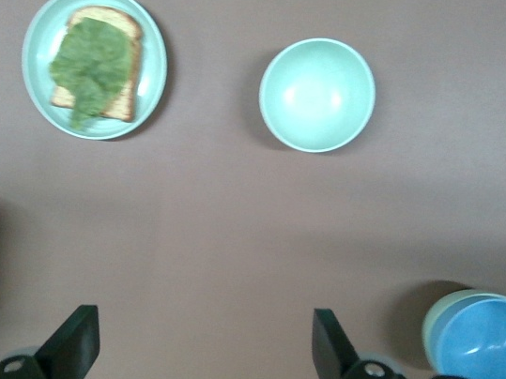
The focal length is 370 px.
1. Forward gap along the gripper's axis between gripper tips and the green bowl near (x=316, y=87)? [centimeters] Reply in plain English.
Along the tool axis, the green bowl near (x=316, y=87) sits beyond the tool tip by 32.9 cm.
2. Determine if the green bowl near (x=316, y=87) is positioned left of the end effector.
no
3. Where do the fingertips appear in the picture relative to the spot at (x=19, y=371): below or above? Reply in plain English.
The fingertips appear above the spot at (x=19, y=371) in the picture.
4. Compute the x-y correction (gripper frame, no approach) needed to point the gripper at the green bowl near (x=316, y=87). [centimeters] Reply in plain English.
In the gripper's frame, pointing the fingers straight at the green bowl near (x=316, y=87) calls for a shift of 12.5 cm to the right and 16.9 cm up.
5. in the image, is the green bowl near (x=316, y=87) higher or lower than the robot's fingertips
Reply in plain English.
In the image, the green bowl near (x=316, y=87) appears higher than the robot's fingertips.
